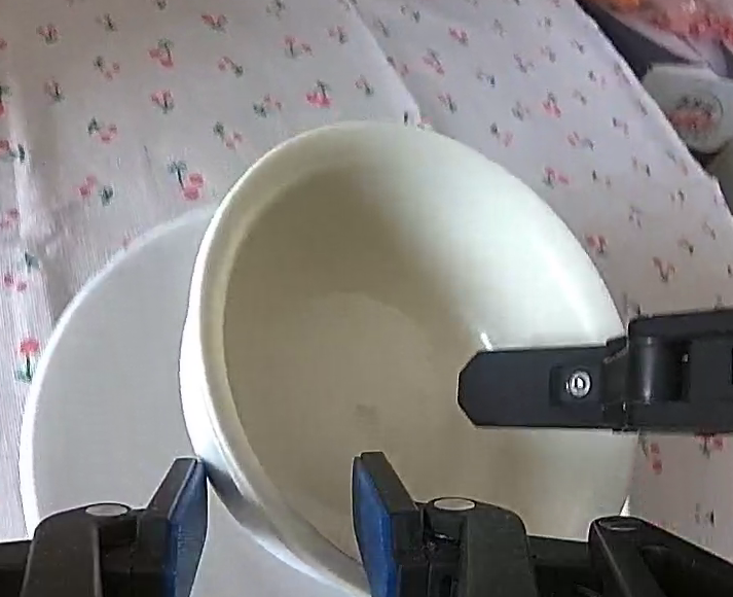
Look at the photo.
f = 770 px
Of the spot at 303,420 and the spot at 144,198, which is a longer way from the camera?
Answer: The spot at 144,198
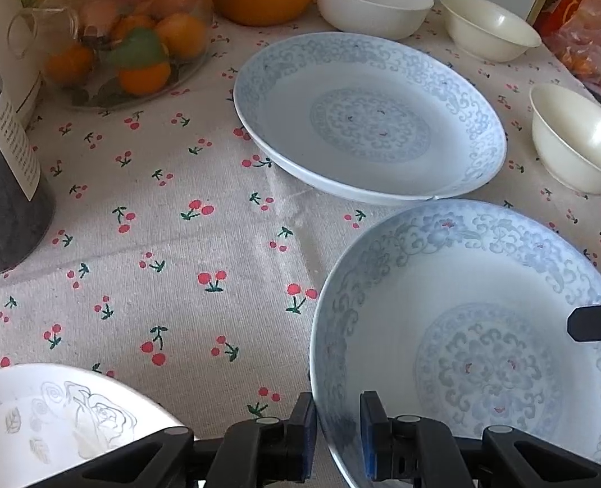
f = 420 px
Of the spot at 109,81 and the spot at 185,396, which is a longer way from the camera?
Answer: The spot at 109,81
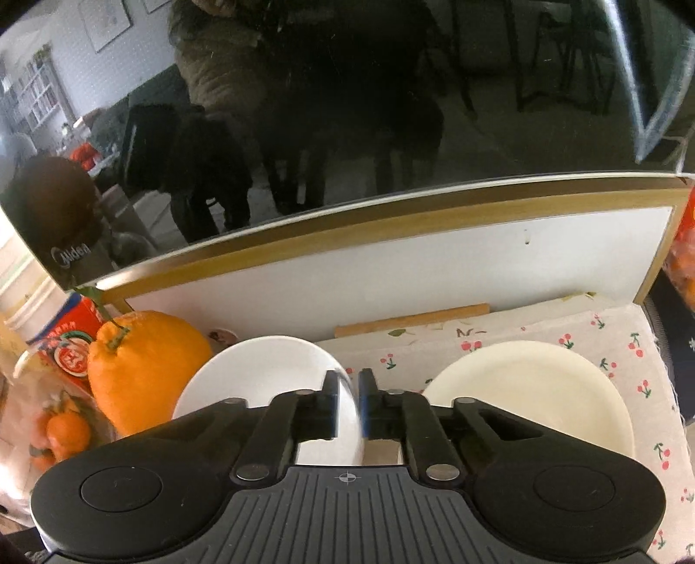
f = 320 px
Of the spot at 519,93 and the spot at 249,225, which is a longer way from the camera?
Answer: The spot at 249,225
